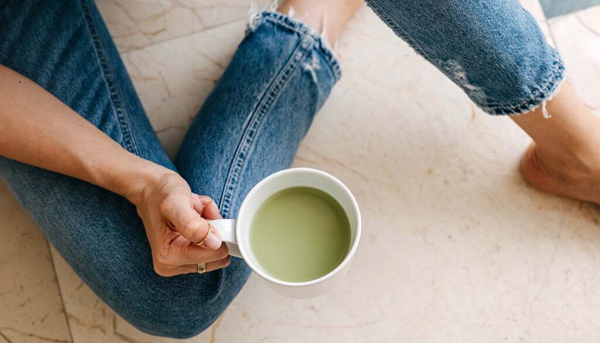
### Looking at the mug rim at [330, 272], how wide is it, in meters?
About 0.092 meters.

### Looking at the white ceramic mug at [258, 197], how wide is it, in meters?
About 0.104 meters.

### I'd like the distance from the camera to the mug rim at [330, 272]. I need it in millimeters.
It's 603 millimeters away.

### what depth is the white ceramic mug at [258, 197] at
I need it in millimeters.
It's about 627 millimeters away.

